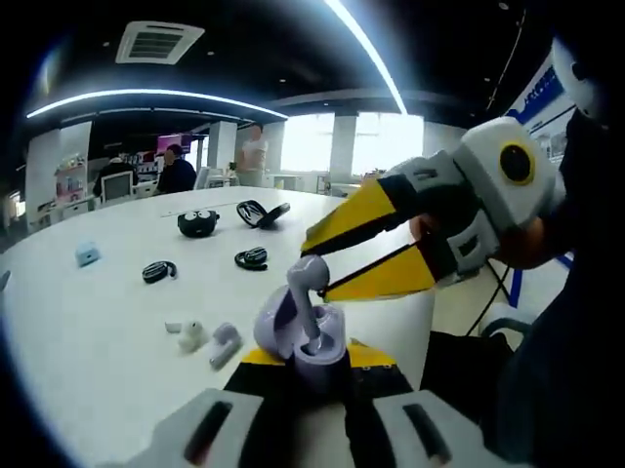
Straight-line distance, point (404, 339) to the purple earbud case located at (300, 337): nine centimetres.
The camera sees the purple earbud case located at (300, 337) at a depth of nine centimetres.
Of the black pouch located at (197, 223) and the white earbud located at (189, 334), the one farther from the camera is the black pouch.
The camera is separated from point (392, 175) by ten centimetres.
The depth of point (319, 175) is four hundred seventy-five centimetres.
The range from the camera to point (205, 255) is twenty-four centimetres.
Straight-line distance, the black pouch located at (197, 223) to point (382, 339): thirty centimetres.
